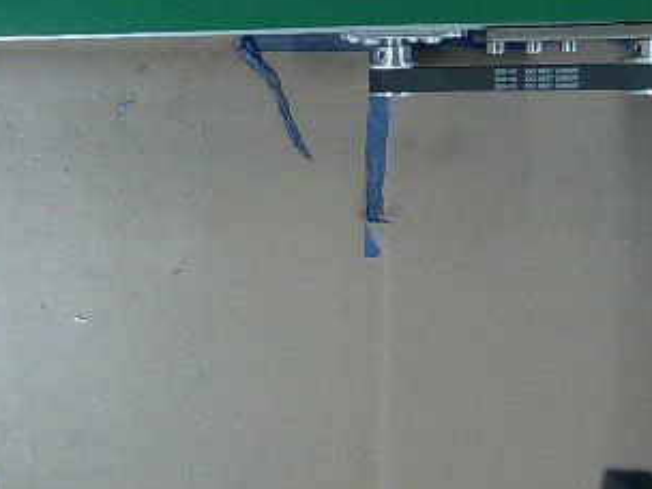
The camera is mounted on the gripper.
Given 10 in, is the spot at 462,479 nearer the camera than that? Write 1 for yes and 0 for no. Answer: 0
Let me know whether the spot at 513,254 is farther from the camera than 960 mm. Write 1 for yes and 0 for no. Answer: 0
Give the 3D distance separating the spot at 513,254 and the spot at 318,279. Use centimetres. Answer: 9.2 cm
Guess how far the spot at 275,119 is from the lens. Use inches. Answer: 18.3 in
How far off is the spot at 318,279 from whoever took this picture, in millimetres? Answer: 479 mm
